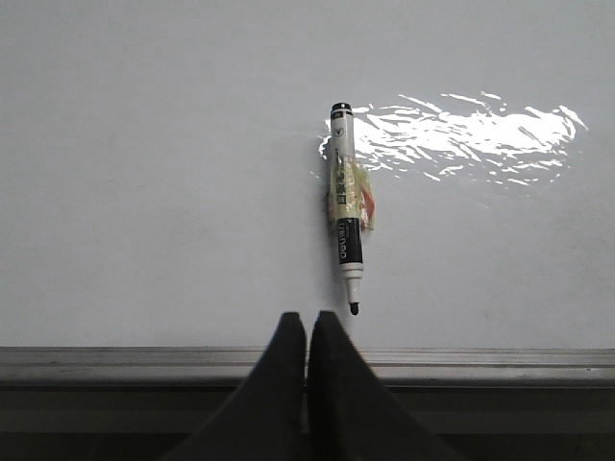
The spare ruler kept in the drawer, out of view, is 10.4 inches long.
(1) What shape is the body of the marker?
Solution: A long, thin cylinder
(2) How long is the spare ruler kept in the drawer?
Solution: The spare ruler is 10.4 inches long.
(3) How far does point (80, 87) sit from the uncapped marker located at (345, 206) (cm)?
Solution: 20.9 cm
(4) I'm wondering how far point (546, 25) is from point (228, 209). I need it in cm.
Solution: 28.2 cm
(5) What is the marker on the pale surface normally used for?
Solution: Writing or drawing
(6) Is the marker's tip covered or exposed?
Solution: Exposed
